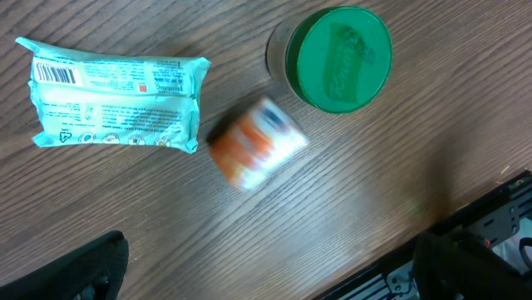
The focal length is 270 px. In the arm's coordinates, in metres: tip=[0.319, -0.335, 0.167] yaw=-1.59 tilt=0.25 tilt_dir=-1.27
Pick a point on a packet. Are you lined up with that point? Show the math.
Packet: at (111, 99)
Where the gripper would land: (222, 119)
Offset right in the picture ≈ -0.085 m
Offset up in the picture ≈ 0.025 m
Picture right, in the arm's axes = (cos(yaw), sin(yaw)) = (cos(-1.59), sin(-1.59)) = (-0.019, -1.000)
Picture up, in the arm's axes = (-sin(yaw), cos(yaw)) = (1.000, -0.019)
Move = offset right × picture right + offset up × picture up = -0.085 × (-0.019, -1.000) + 0.025 × (1.000, -0.019) = (0.027, 0.085) m
New position = tip + move = (0.319, -0.335) + (0.027, 0.085) = (0.346, -0.250) m
Distance to move = √(0.027² + 0.085²) = 0.089 m
Lined up (within 0.02 m)? 0.089 ≥ 0.02, so no
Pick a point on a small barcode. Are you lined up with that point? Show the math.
Small barcode: at (52, 73)
Where the gripper would land: (222, 119)
Offset right in the picture ≈ -0.120 m
Offset up in the picture ≈ 0.045 m
Picture right, in the arm's axes = (cos(yaw), sin(yaw)) = (cos(-1.59), sin(-1.59)) = (-0.019, -1.000)
Picture up, in the arm's axes = (-sin(yaw), cos(yaw)) = (1.000, -0.019)
Move = offset right × picture right + offset up × picture up = -0.120 × (-0.019, -1.000) + 0.045 × (1.000, -0.019) = (0.047, 0.119) m
New position = tip + move = (0.319, -0.335) + (0.047, 0.119) = (0.366, -0.216) m
Distance to move = √(0.047² + 0.119²) = 0.128 m
Lined up (within 0.02 m)? 0.128 ≥ 0.02, so no
